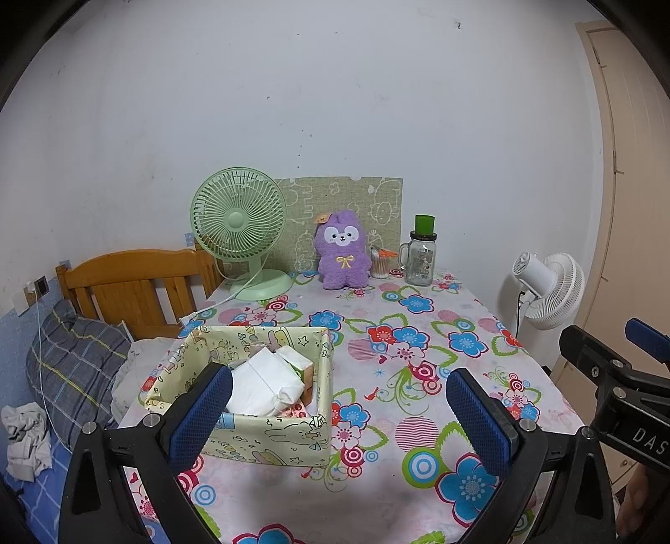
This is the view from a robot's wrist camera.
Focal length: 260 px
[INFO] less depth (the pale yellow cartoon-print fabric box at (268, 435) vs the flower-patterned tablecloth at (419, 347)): The pale yellow cartoon-print fabric box.
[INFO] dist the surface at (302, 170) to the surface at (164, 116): 516 mm.
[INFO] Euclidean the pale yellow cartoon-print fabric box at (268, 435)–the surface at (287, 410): 57 mm.
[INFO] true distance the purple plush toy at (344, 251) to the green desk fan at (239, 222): 276 mm.
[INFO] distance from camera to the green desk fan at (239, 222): 494 mm.
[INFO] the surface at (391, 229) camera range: 759 mm.
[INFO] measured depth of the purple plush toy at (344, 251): 656 mm.
